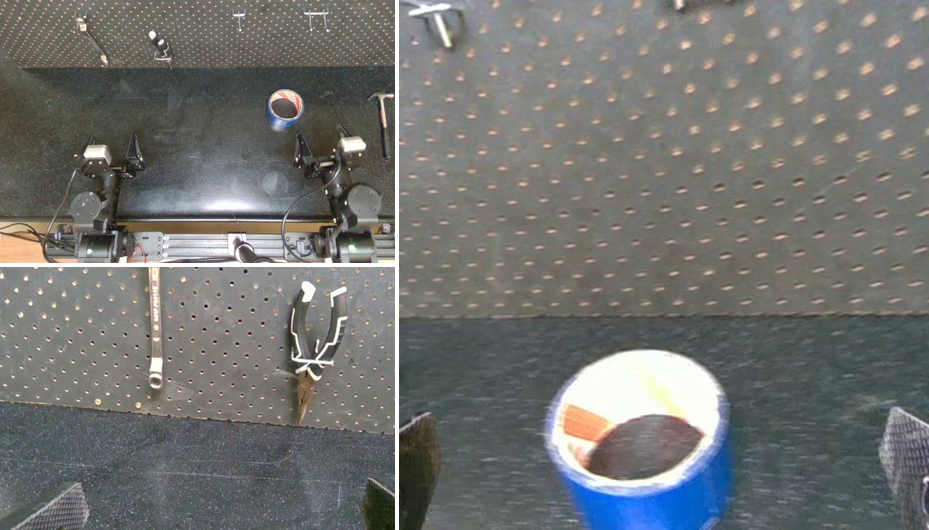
to point at the wrench at (153, 310) how must the gripper move in left right and up down
(in cm) Answer: Left 8.6 cm and up 1.3 cm
Tell me how much farther the gripper must advance to line up with the wrench at (153, 310). (in cm) Answer: 24.2 cm
